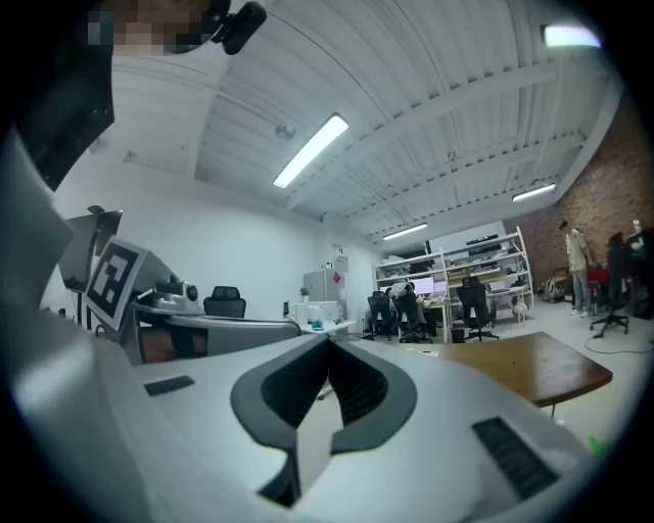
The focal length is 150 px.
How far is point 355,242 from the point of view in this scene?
3.915 metres

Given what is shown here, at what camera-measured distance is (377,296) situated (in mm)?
3202

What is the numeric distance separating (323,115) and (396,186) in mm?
1802

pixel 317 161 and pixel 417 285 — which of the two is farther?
pixel 417 285

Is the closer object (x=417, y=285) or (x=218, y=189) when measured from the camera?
(x=218, y=189)

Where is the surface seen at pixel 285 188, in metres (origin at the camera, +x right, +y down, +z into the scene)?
(-0.731, -1.222, 2.481)

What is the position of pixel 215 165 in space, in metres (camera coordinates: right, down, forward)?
(-1.648, -1.361, 1.748)

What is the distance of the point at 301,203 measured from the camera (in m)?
3.004

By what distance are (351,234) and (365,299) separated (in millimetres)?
1709

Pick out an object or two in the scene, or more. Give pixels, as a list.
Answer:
- table [530,368]

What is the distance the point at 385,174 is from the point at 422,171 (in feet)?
2.066

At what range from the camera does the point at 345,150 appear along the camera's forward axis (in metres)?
1.793

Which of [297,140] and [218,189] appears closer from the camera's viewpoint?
[297,140]

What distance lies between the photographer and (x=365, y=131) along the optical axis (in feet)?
4.902

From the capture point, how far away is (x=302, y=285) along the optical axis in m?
2.702

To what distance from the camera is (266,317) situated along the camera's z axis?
2.125 meters

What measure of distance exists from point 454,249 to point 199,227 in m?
4.969

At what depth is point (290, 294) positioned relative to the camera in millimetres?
2497
